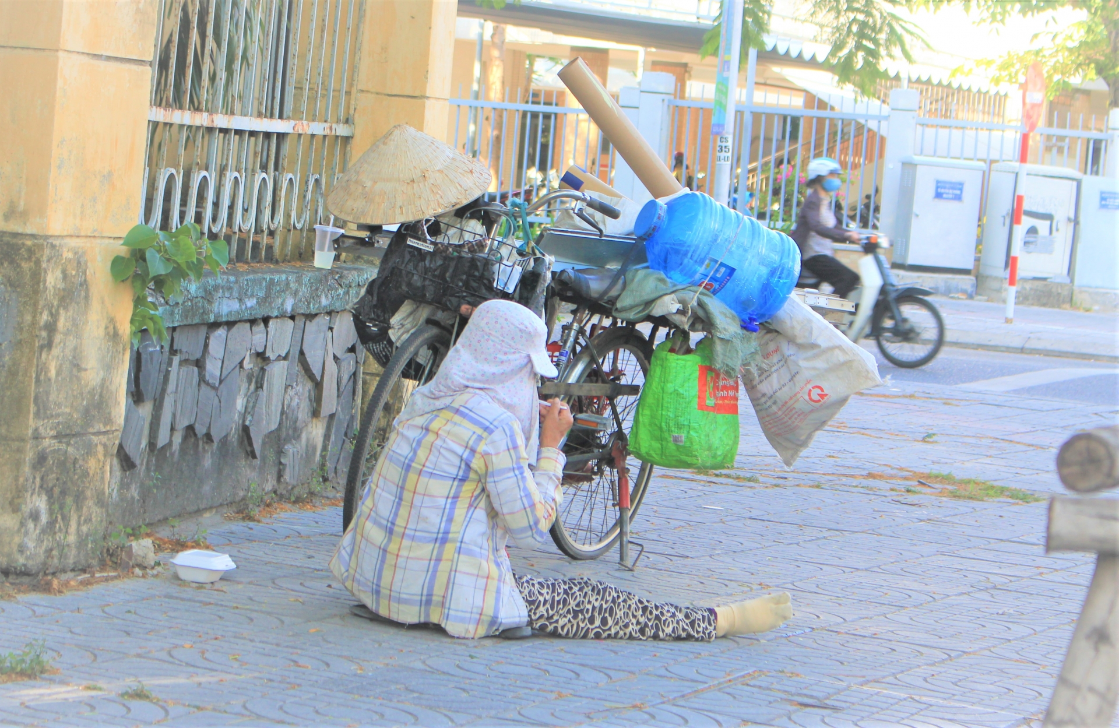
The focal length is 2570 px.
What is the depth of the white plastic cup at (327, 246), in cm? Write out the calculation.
Edges: (328, 225), (328, 268)
Physical span: about 20.1 cm
Span in pixels = 268 - 225 = 43 px
Depth = focal length * physical span / span in pixels = 2570 * 20.1 / 43 = 1201.3 cm
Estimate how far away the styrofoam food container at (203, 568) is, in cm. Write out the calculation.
Edges: (170, 561), (235, 567)
Physical span: about 22.6 cm
Span in pixels = sqrt((235 - 170)^2 + (567 - 561)^2) = 65 px
Depth = focal length * physical span / span in pixels = 2570 * 22.6 / 65 = 893.6 cm
